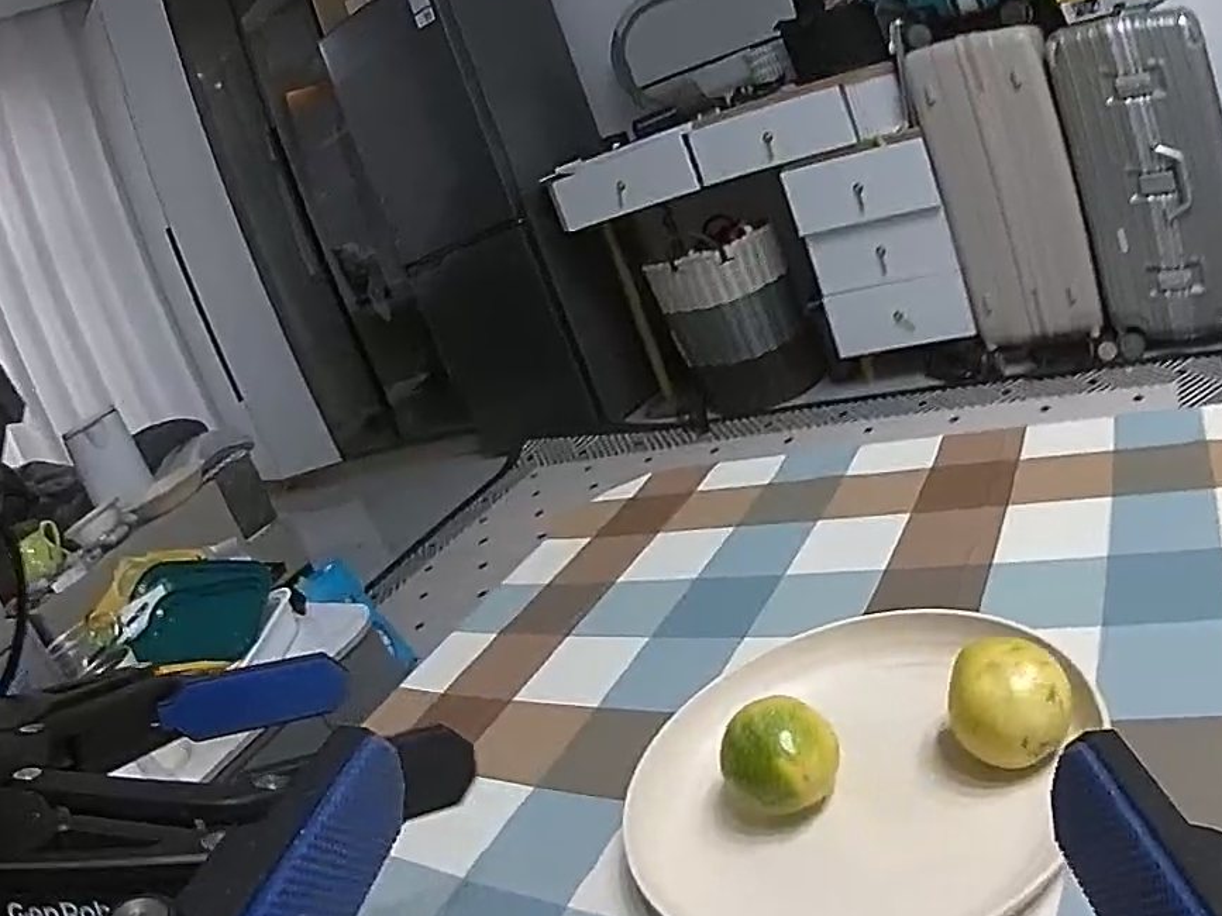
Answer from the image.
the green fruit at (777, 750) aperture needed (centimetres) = 4.7
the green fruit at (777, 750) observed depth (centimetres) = 32.1
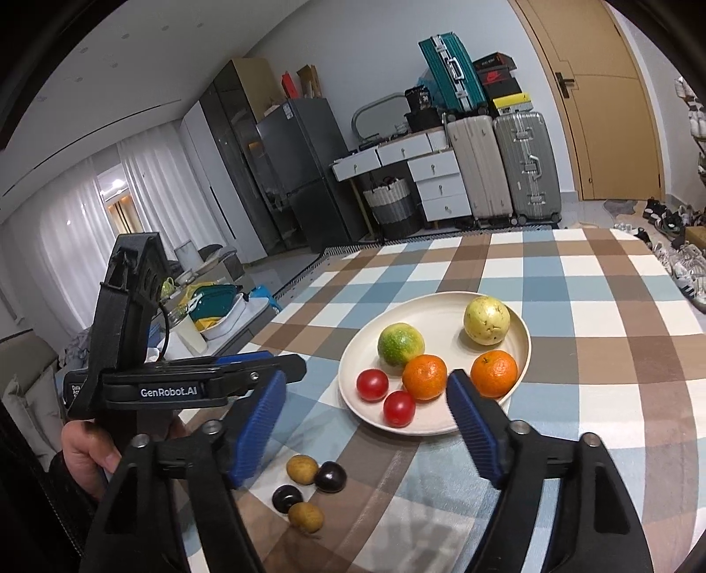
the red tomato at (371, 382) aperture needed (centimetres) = 3.0
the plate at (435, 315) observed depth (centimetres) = 33.4
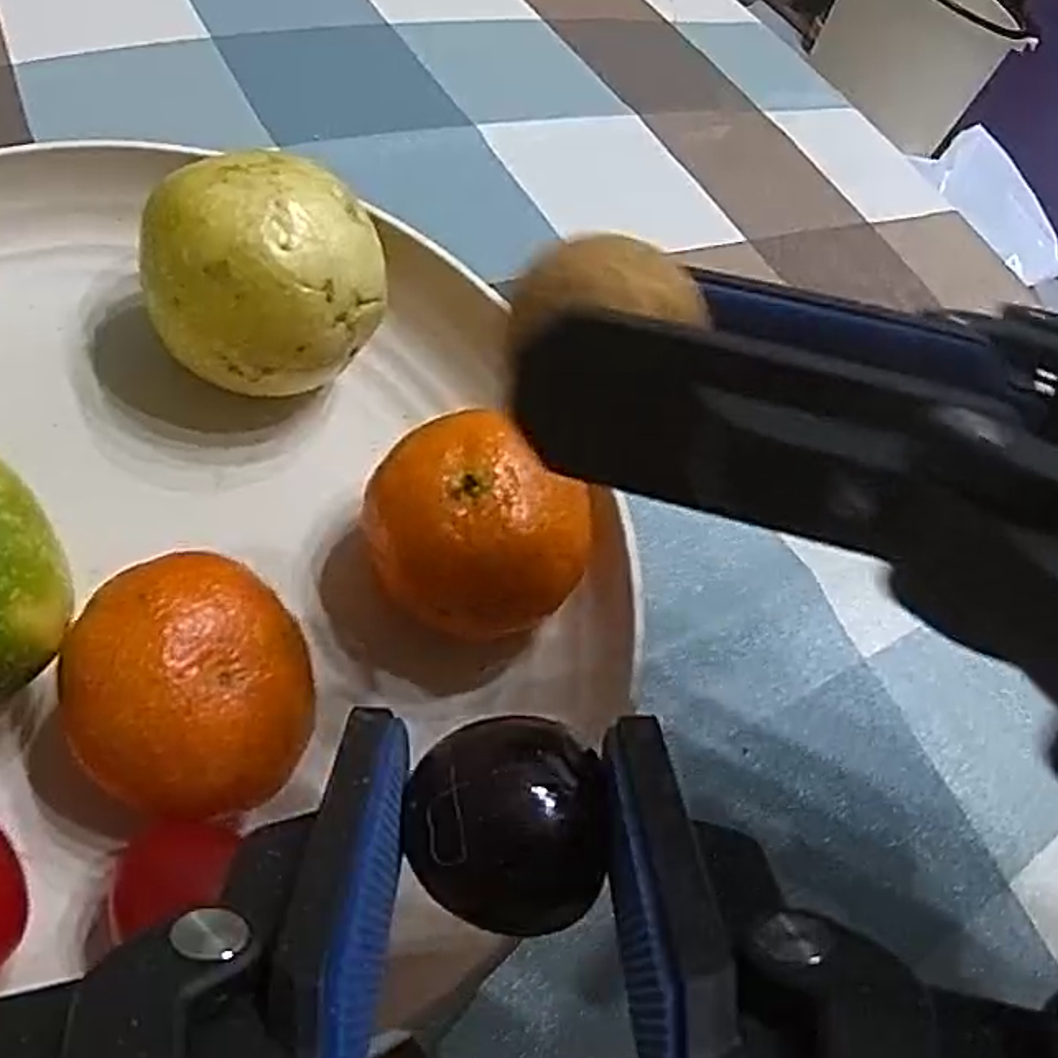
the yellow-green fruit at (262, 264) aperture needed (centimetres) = 4.7
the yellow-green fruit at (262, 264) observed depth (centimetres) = 17.7
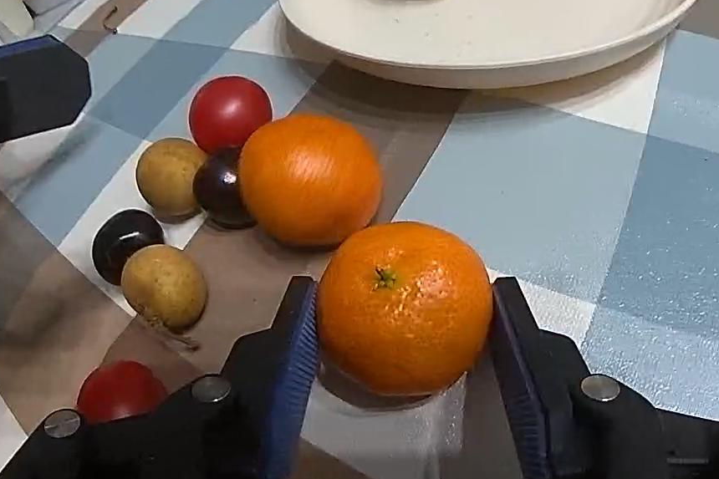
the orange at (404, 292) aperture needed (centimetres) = 3.9
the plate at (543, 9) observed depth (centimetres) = 20.6
